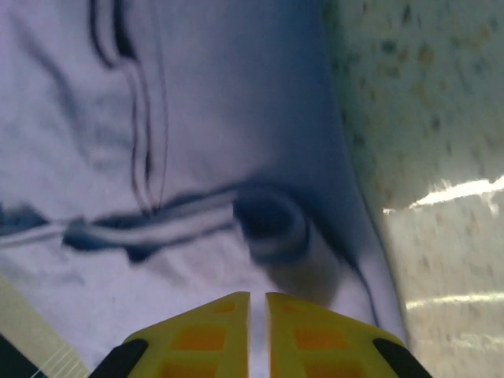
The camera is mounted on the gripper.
Q: how much further does the gripper need to advance to be level with the cloth near [172, 138]
Roughly is fine.
A: 4 centimeters
Q: Left or right of the claw is the cloth near [172, 138]?
A: left
Q: vertical distance from gripper axis to the cloth near [172, 138] (gripper frame)? Roughly is fine.
A: up 4 centimeters
